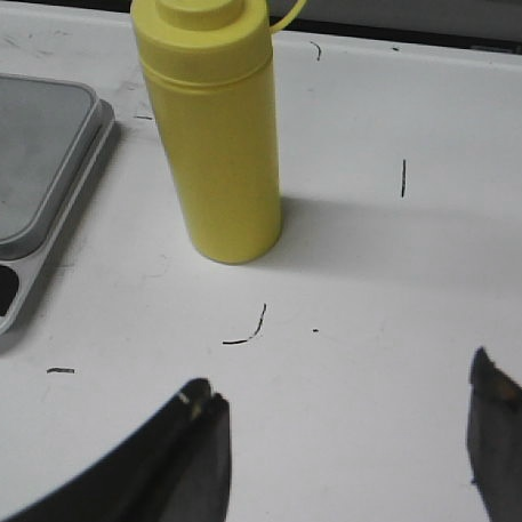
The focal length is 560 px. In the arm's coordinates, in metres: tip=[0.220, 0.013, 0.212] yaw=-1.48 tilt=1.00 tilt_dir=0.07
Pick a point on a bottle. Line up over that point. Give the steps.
Bottle: pixel (205, 50)
Going straight down, the gripper lands: below the image
Gap right in the image ≈ -0.057 m
Gap up in the image ≈ 0.175 m
Image right, in the arm's axes = (cos(yaw), sin(yaw)) = (cos(-1.48), sin(-1.48)) = (0.091, -0.996)
Image up, in the arm's axes = (-sin(yaw), cos(yaw)) = (0.996, 0.091)
Move = gap right × image right + gap up × image up = -0.057 × (0.091, -0.996) + 0.175 × (0.996, 0.091) = (0.169, 0.073) m
Goal = tip + move = (0.220, 0.013) + (0.169, 0.073) = (0.389, 0.086) m
Length of the move = √(0.169² + 0.073²) = 0.184 m
Already lined up (within 0.02 m)? 0.184 ≥ 0.02, so no
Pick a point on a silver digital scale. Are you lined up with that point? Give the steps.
Silver digital scale: pixel (39, 130)
Going straight down, the gripper lands: below the image
Gap right in the image ≈ -0.198 m
Gap up in the image ≈ 0.256 m
Image right, in the arm's axes = (cos(yaw), sin(yaw)) = (cos(-1.48), sin(-1.48)) = (0.091, -0.996)
Image up, in the arm's axes = (-sin(yaw), cos(yaw)) = (0.996, 0.091)
Move = gap right × image right + gap up × image up = -0.198 × (0.091, -0.996) + 0.256 × (0.996, 0.091) = (0.237, 0.221) m
Goal = tip + move = (0.220, 0.013) + (0.237, 0.221) = (0.457, 0.234) m
Length of the move = √(0.237² + 0.221²) = 0.324 m
Lined up (within 0.02 m)? 0.324 ≥ 0.02, so no
